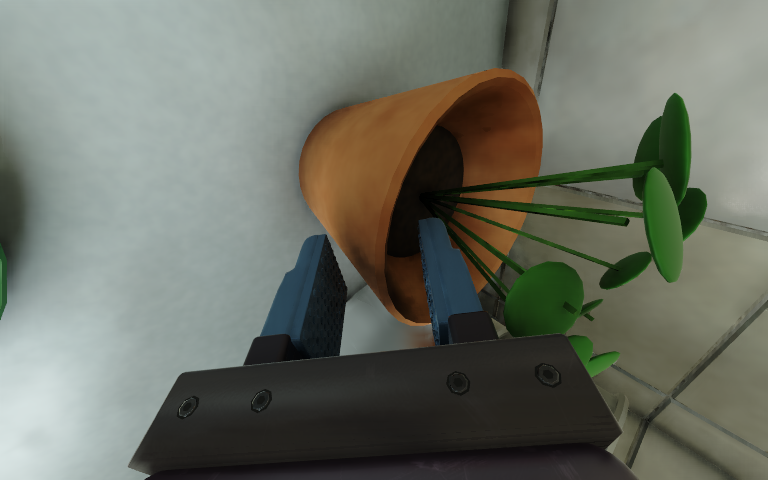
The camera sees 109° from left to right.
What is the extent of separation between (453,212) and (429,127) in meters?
0.108

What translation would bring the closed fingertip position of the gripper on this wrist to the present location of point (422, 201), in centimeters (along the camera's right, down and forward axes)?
(2.5, -3.1, 3.1)

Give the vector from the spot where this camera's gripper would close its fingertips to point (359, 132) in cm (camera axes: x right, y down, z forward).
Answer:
(-0.9, -5.8, -0.5)

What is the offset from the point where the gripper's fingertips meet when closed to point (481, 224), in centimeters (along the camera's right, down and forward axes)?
(7.0, -1.9, 5.9)

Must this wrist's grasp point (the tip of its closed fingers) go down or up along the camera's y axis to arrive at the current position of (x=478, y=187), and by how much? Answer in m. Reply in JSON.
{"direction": "up", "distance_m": 0.034}

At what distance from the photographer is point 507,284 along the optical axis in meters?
0.405

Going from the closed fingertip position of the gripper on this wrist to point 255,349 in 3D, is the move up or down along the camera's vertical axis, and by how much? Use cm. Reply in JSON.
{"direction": "down", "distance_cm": 2.3}

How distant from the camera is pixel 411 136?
0.094 meters

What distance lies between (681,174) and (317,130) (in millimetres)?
164

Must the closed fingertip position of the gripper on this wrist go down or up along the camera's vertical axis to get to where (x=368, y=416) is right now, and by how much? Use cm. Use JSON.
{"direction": "down", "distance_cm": 2.7}

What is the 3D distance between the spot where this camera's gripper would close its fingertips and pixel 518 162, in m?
0.106

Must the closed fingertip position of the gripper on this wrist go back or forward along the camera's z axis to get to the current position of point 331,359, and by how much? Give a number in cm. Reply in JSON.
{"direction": "back", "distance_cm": 6.5}

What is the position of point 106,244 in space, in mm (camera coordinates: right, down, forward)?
(-139, 2, 137)

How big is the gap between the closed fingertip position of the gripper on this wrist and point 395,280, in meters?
0.024

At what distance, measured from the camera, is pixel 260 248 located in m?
0.190

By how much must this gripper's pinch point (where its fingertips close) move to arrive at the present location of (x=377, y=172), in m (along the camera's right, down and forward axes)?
(0.000, -0.034, -0.029)

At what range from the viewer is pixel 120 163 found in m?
0.129

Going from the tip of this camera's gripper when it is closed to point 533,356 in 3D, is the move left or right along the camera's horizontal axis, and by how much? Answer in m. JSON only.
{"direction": "right", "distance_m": 0.034}

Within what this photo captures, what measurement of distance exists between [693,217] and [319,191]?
16.1cm

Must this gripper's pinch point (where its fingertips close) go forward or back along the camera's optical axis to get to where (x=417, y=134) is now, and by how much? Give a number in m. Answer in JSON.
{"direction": "back", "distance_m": 0.038}
